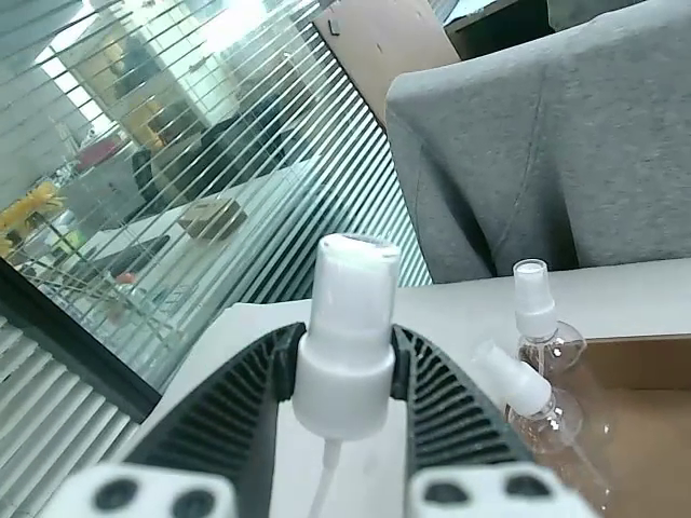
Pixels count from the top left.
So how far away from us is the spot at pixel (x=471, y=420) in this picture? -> 91 millimetres
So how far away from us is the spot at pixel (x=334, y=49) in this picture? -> 992 millimetres
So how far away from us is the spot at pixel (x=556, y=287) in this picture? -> 455 millimetres
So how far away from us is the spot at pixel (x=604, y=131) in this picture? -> 374 millimetres
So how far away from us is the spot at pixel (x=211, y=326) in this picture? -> 750 millimetres
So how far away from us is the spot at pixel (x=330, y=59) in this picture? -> 1034 millimetres
